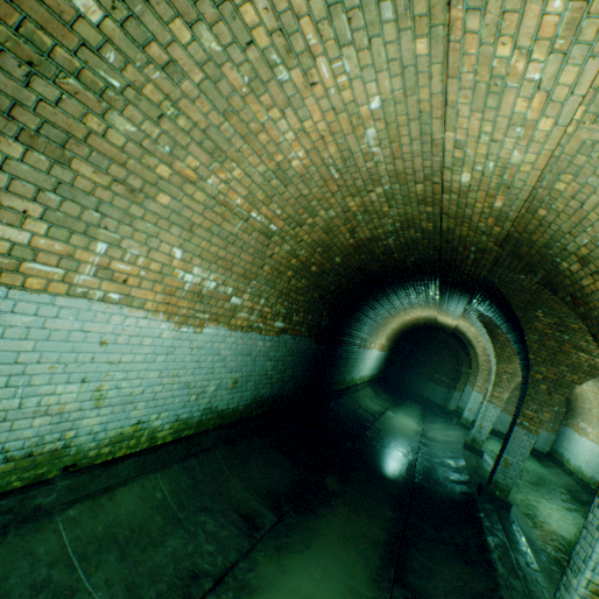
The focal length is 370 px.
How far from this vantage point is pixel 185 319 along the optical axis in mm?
4056

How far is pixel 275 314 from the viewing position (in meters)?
6.00

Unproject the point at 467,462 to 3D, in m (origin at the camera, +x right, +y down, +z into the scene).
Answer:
(5.12, 4.96, 11.24)

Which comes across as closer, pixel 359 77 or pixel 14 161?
pixel 14 161

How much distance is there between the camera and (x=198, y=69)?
2397 mm

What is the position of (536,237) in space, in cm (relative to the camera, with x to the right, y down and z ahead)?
(280, -73, 449)

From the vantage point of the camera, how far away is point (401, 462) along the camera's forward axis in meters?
10.2

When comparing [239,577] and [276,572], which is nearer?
[239,577]

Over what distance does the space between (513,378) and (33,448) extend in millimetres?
13583

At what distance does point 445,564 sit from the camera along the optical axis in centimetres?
549

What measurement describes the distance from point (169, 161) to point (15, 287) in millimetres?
1362

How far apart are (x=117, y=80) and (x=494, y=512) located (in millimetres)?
9565

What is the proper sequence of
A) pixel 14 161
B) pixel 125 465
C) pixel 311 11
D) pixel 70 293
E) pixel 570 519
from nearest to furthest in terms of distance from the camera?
pixel 14 161
pixel 311 11
pixel 70 293
pixel 125 465
pixel 570 519

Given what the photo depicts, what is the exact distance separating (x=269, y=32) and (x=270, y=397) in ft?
20.3

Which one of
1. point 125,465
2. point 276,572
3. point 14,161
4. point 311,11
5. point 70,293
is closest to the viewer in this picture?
point 14,161

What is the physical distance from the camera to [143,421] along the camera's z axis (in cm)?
408

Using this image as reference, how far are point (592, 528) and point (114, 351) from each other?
203 inches

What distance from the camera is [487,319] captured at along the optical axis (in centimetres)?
1191

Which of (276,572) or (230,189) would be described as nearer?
(230,189)

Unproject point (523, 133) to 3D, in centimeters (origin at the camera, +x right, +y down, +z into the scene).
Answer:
(162, -120, 278)

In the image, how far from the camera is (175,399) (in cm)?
446

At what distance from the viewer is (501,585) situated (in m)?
4.98

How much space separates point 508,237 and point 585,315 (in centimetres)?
133
